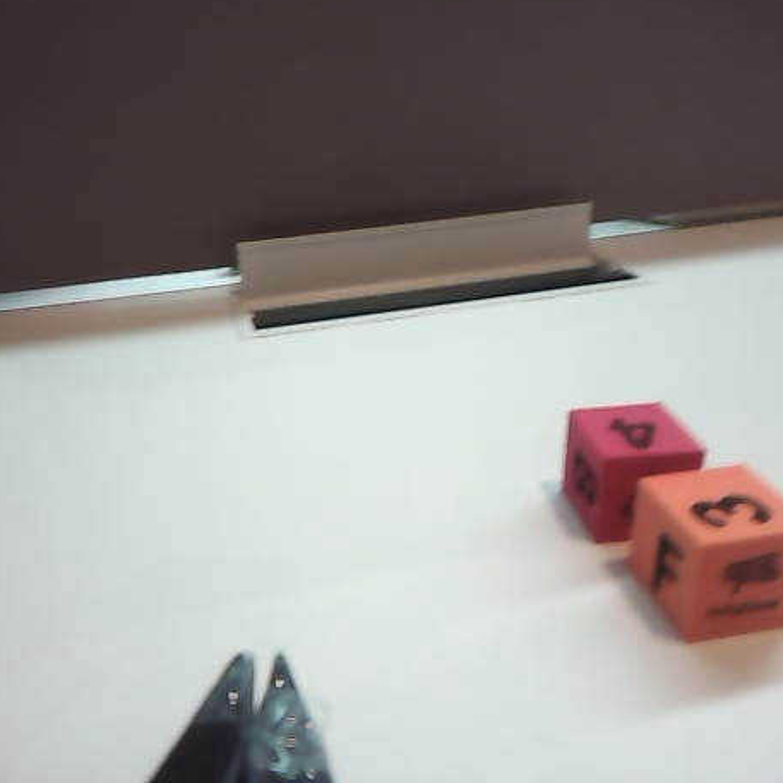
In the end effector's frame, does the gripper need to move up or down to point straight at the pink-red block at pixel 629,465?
down
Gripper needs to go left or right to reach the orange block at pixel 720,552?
right
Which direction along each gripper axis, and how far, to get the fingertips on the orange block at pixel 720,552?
16.0 cm right / 13.4 cm down / 17.5 cm forward
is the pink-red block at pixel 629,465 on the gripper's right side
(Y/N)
Y
